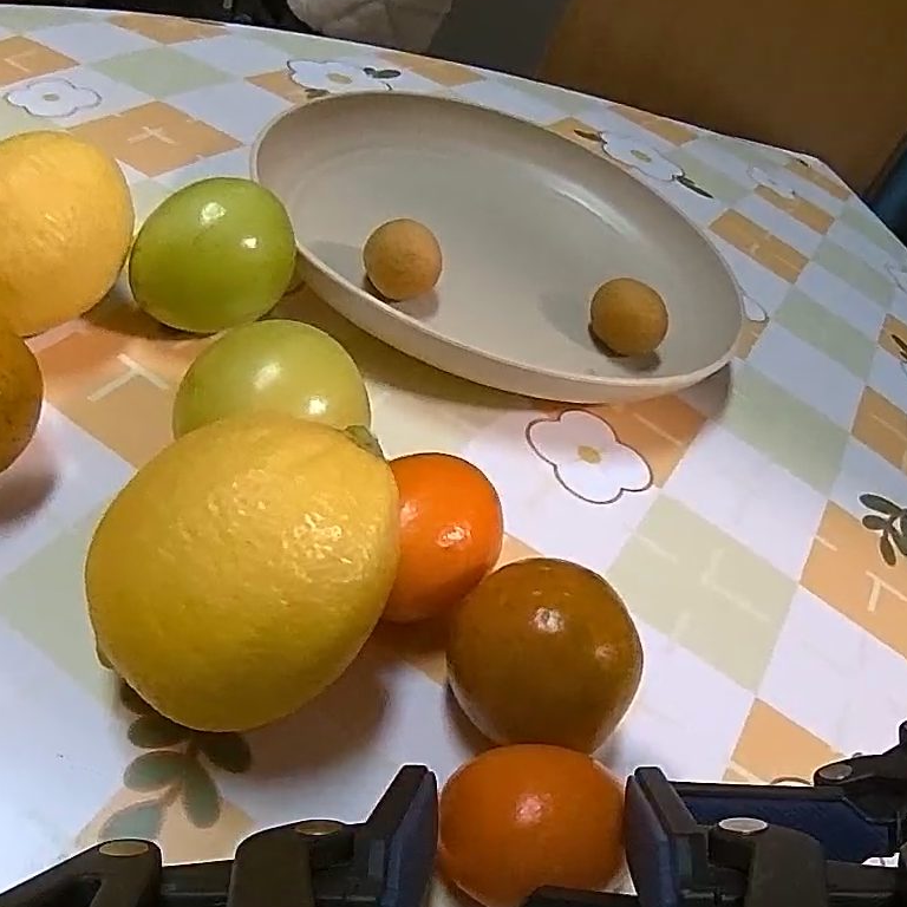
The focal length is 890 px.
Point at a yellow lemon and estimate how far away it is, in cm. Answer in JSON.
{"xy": [240, 567], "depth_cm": 14.3}
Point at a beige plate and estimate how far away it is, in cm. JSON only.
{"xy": [529, 215], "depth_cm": 35.8}
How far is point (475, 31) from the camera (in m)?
1.047
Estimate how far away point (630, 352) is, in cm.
31.2
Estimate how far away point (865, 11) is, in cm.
57.8
